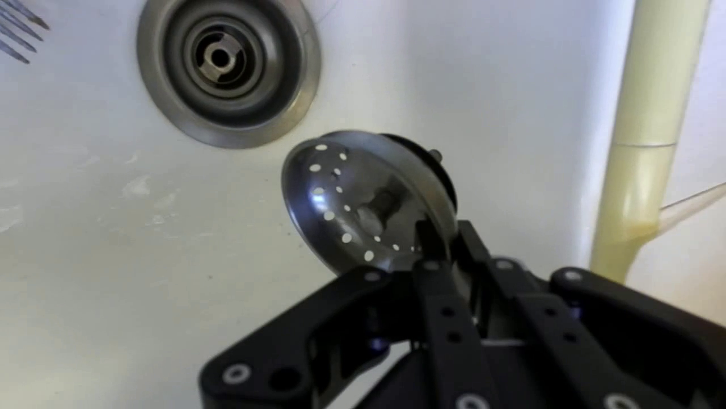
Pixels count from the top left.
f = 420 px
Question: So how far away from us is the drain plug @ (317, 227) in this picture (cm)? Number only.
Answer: 18.8

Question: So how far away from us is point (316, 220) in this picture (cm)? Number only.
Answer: 18.7

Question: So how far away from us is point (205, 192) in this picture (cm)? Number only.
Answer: 27.5

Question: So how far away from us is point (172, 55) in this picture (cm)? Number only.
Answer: 24.8

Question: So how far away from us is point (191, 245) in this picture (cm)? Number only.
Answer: 28.1

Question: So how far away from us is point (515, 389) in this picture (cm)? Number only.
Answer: 8.2

